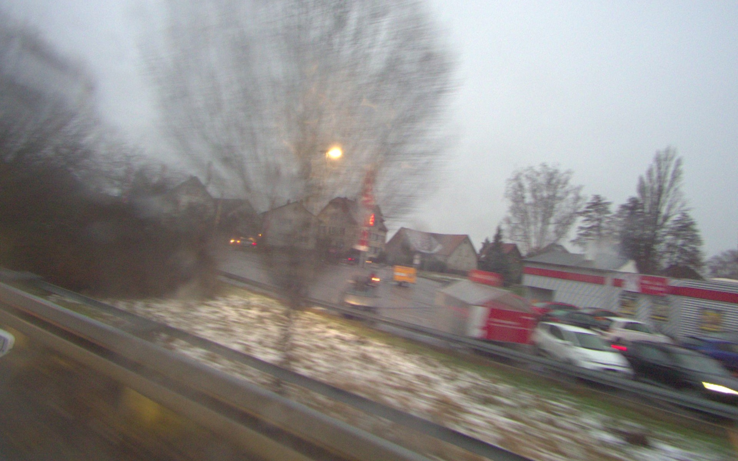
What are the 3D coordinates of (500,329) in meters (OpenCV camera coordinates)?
(4.80, 3.14, 14.01)

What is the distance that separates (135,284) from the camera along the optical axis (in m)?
16.1

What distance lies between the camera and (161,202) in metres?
18.4

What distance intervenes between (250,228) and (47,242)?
17587mm

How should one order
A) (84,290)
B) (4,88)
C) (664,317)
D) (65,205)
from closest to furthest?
(4,88) → (84,290) → (65,205) → (664,317)

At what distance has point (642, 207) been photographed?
67096 millimetres

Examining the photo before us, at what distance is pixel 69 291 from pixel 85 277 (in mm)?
799

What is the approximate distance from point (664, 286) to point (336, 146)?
36.1 metres

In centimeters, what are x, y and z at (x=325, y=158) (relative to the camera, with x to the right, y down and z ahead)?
(-69, -121, 578)

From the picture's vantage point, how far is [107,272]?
15723 mm

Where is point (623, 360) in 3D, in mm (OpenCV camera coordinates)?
(8335, 3812, 12492)

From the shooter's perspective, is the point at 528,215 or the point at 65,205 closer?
the point at 65,205

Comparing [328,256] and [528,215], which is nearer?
[328,256]

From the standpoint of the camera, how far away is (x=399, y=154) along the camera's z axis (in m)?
6.22

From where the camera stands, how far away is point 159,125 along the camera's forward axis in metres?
4.84

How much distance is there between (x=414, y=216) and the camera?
702 centimetres

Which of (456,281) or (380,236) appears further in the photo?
(456,281)

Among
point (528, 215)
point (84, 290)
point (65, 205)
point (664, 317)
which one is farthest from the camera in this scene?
point (528, 215)

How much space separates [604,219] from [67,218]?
249ft

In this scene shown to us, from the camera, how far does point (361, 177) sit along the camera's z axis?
625 centimetres

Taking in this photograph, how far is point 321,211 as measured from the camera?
6072 mm

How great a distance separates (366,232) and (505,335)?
9.92 metres

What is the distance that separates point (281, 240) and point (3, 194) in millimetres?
11519
